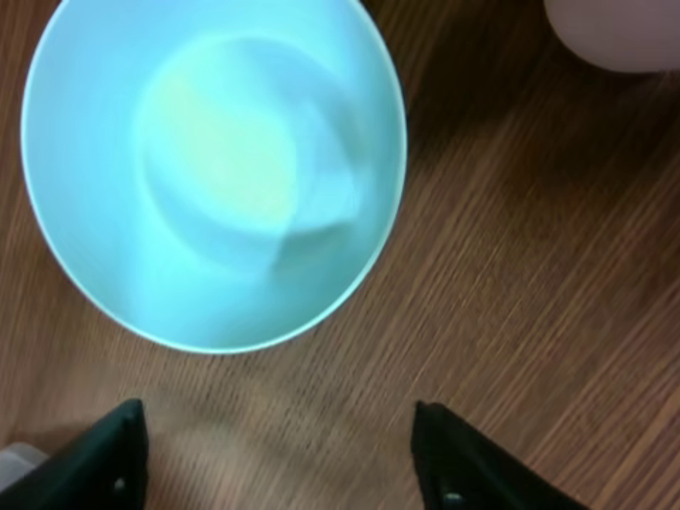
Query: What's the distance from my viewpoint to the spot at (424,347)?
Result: Around 178 millimeters.
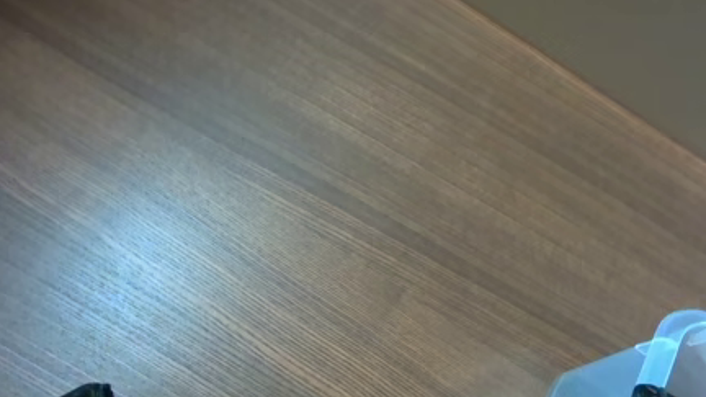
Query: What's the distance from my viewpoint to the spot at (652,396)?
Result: Around 84 millimeters.
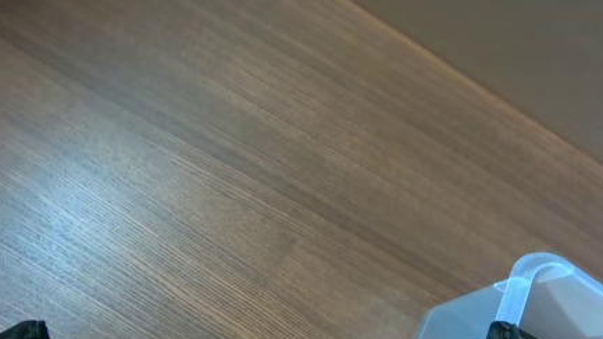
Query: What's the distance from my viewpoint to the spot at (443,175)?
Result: Around 464 millimeters.
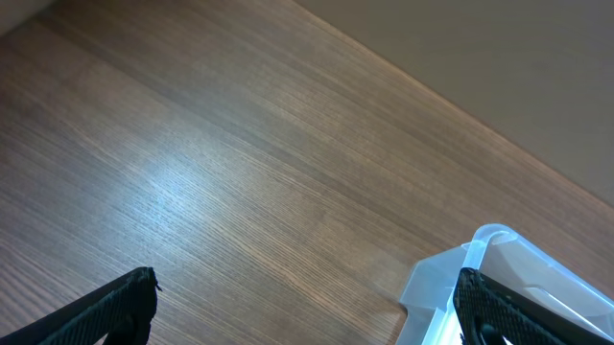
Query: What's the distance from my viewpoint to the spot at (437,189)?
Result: Around 443 millimeters.
